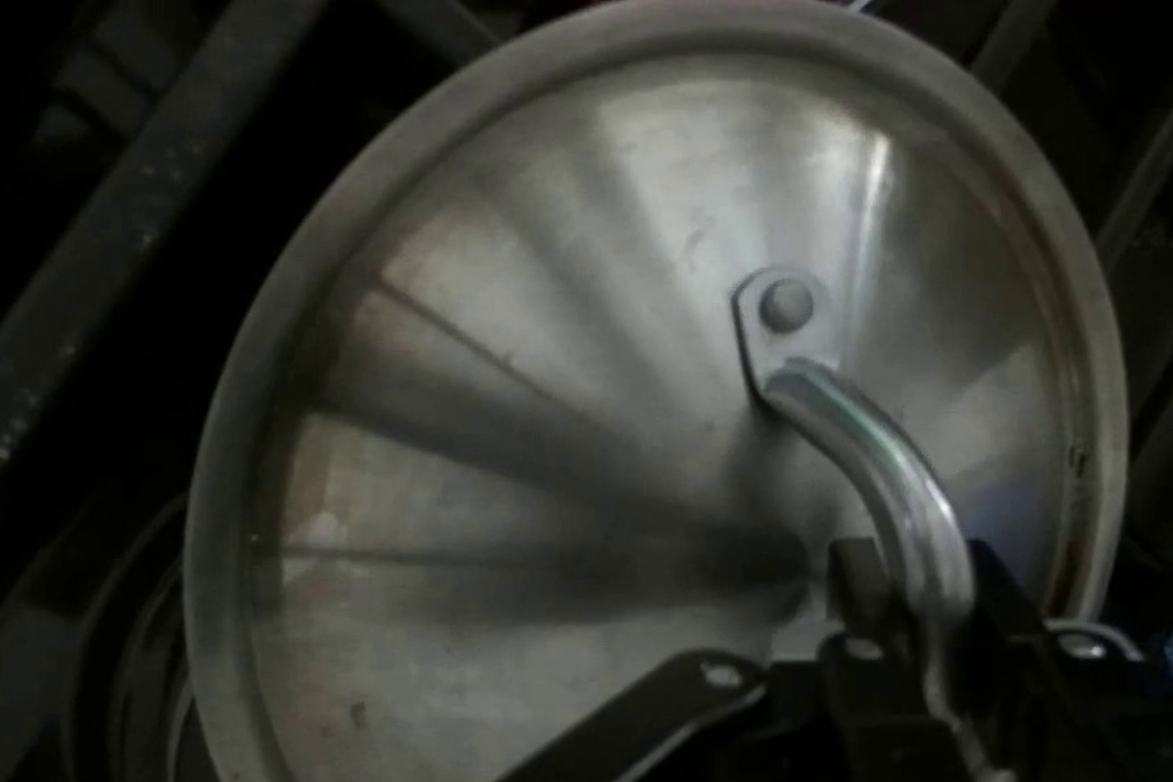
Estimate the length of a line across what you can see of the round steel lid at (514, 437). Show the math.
Physical span ≈ 16.9 cm
Edge pixels: (185, 567), (1078, 216)
Apparent span = √((1078 − 185)² + (567 − 216)²) = 960 px
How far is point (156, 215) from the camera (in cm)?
14.0
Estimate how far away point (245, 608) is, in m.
0.149
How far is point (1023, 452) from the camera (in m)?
0.206
